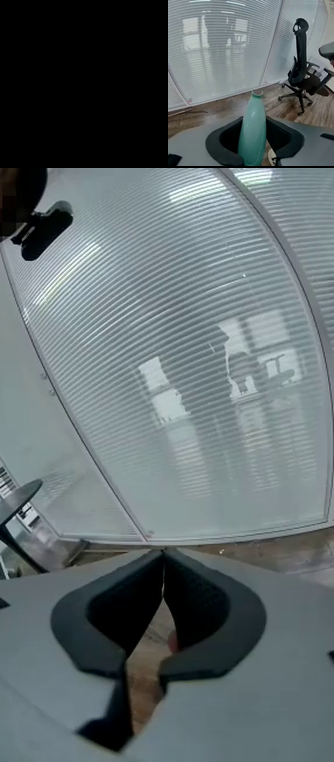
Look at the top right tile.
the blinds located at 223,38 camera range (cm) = 48.2
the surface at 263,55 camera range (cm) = 79.4
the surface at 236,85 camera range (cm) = 88.6
